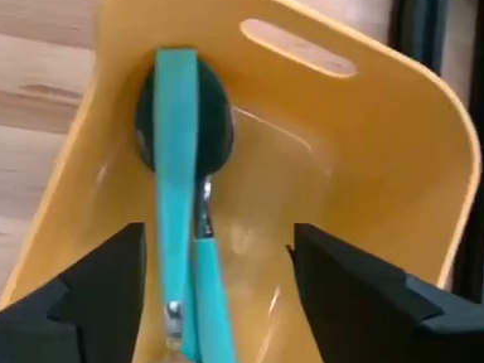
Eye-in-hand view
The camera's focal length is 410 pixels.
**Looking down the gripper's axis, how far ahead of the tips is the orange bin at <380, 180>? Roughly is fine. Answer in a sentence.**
The remaining forward travel before the fingers are even with the orange bin at <380, 180> is 8 centimetres.

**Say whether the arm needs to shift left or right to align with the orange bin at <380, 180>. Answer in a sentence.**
The side of the gripper that the orange bin at <380, 180> is on is the right.

